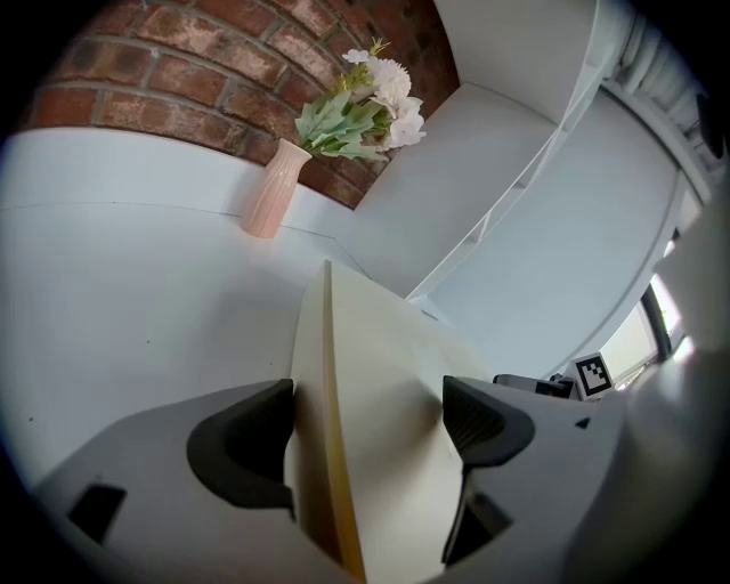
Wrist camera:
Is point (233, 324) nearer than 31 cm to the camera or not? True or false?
true

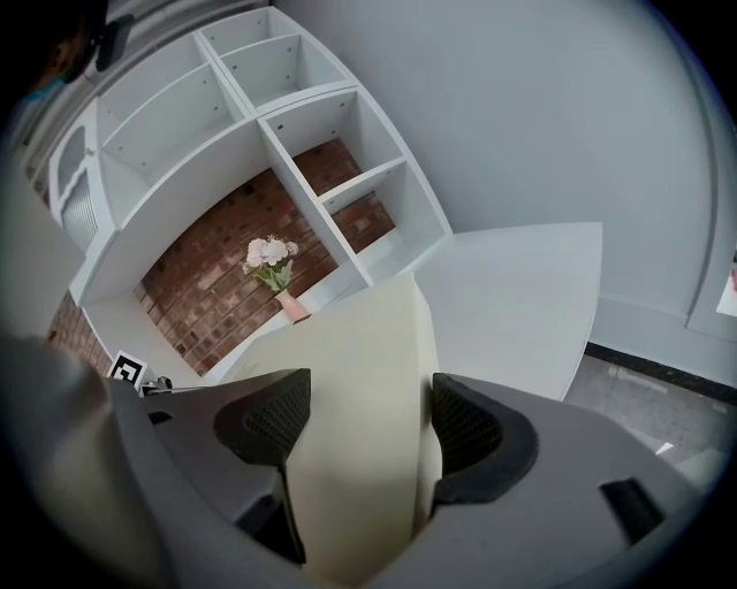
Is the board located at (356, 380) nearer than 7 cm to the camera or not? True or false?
false

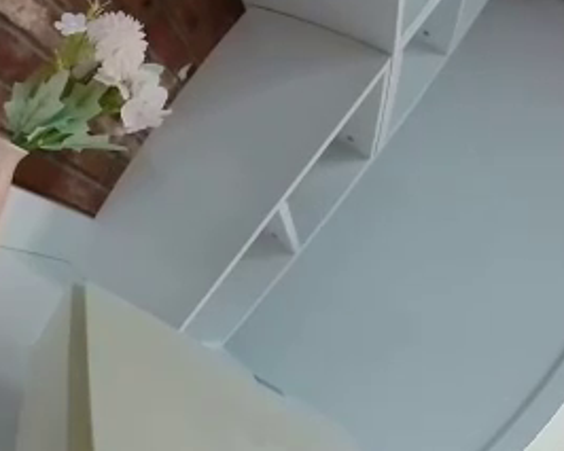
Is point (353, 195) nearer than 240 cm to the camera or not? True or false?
true

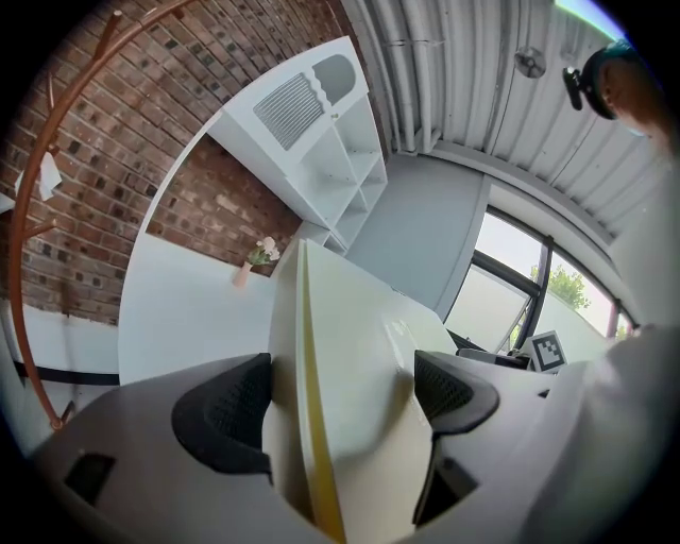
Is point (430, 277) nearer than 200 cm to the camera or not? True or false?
true

